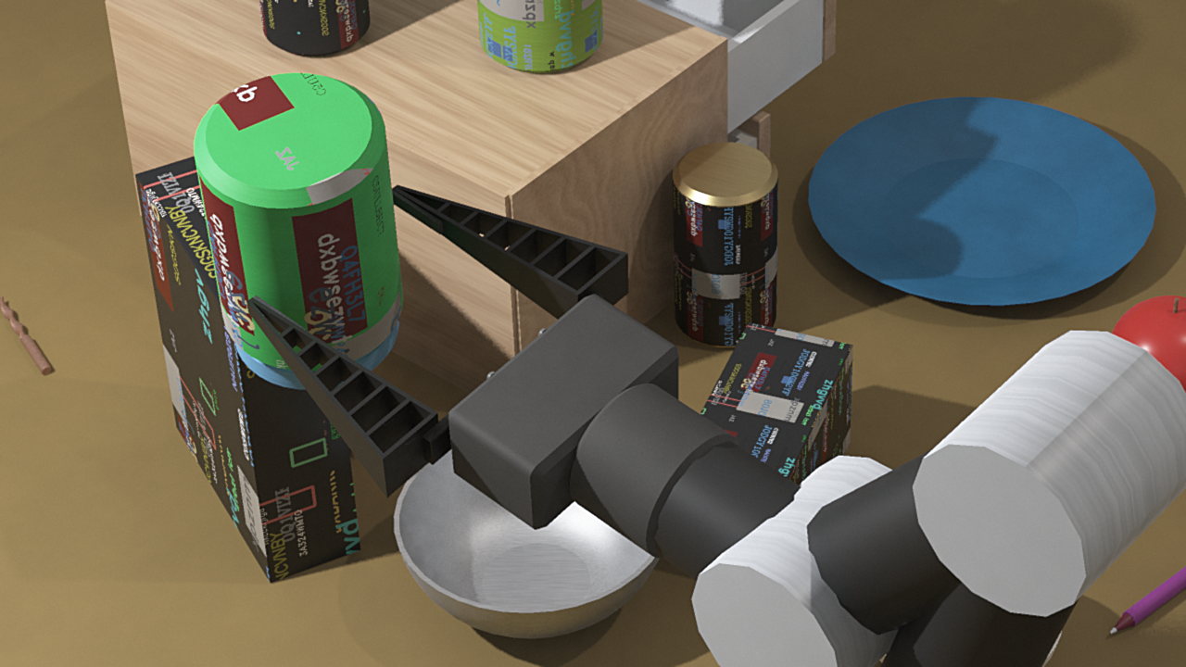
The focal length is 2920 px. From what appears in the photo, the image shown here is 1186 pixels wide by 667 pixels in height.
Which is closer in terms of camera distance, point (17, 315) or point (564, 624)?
point (564, 624)

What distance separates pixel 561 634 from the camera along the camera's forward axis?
165.2cm

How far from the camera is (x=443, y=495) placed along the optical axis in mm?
1731

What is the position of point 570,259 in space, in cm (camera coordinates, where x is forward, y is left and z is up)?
(136.9, 1.1, 3.5)

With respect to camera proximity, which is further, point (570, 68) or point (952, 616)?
point (570, 68)

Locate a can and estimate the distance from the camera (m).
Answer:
(725,242), 1.819 m

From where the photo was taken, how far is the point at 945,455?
3.578ft

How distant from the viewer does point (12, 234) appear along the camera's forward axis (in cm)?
199.6

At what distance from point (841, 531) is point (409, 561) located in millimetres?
518

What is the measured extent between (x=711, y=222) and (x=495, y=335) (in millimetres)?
151

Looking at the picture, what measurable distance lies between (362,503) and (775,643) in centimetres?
61.0

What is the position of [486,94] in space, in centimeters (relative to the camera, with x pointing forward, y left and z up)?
(180.3, 6.6, 14.8)

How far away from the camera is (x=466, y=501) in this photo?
174.1 centimetres

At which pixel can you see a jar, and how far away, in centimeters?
(301, 217), 130.9 centimeters

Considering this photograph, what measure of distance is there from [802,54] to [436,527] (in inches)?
17.24

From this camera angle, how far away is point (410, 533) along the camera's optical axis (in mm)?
1699

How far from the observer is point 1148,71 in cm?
210.3

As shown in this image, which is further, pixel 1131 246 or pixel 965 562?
pixel 1131 246

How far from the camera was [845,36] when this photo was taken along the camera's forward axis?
7.052ft
